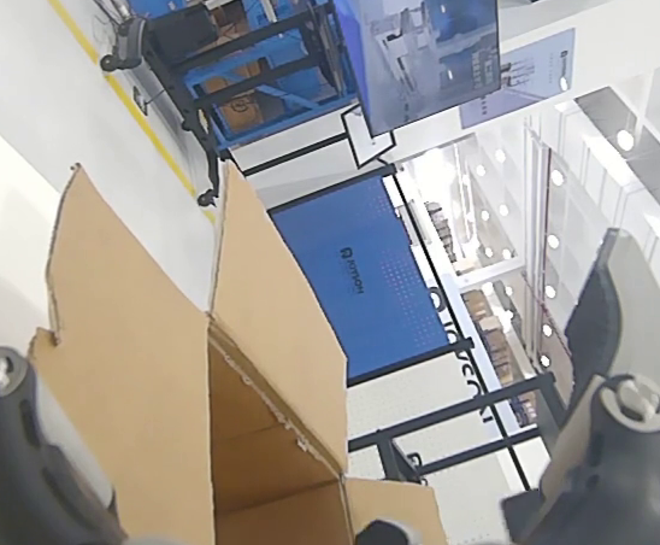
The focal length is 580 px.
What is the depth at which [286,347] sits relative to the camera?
41.3 cm

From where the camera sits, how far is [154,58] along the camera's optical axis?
2669 mm

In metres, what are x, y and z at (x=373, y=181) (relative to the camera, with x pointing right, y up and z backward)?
(0.320, 0.664, -4.190)

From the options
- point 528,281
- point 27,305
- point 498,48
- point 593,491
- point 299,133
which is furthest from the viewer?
point 528,281

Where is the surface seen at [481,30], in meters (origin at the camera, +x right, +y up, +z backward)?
(0.866, 1.374, -3.171)

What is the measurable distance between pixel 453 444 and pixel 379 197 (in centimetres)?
175.3

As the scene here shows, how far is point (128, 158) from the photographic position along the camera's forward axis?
2.377 meters

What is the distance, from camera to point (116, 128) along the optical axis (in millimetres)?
2352

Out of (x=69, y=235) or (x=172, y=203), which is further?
(x=172, y=203)

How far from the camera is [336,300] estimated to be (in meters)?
3.804

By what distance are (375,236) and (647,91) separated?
9.733ft

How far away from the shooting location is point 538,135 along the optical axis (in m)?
5.473

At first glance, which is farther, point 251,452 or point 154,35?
point 154,35

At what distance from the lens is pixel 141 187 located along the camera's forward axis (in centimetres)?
240.9

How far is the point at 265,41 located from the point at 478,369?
86.16 inches

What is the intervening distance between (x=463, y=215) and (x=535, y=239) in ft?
2.850

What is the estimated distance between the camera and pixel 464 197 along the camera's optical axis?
5586 millimetres

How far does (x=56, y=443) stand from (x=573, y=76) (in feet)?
14.311

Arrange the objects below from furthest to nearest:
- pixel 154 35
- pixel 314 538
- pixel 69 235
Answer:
pixel 154 35, pixel 314 538, pixel 69 235

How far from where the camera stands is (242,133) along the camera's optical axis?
3497mm

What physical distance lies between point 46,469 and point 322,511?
0.491 m

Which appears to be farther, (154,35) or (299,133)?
(299,133)

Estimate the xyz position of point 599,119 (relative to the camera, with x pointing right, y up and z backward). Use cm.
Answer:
(252.4, 141.9, -527.7)
